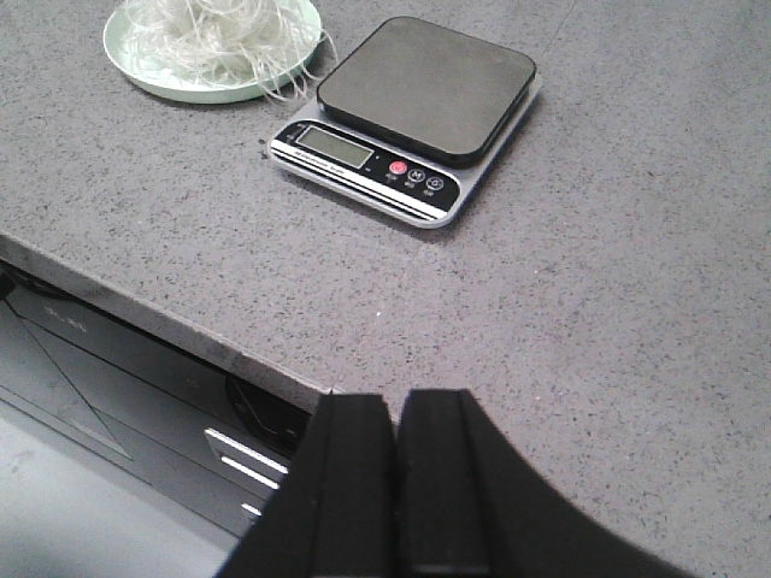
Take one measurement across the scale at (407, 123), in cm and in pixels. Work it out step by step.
Actual size ≈ 14.3 cm
Opposite edges: (338, 66), (488, 168)
Apparent size = √((488 - 338)² + (168 - 66)²) = 181 px
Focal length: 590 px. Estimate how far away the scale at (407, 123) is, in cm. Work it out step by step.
Distance = focal length · actual size / apparent size = 590 · 14.3 / 181 = 46.6 cm
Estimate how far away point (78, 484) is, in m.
1.114
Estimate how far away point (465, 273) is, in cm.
38.9
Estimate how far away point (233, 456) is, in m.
0.633
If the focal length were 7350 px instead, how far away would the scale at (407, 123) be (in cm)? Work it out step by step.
Distance = focal length · actual size / apparent size = 7350 · 14.3 / 181 = 580.7 cm
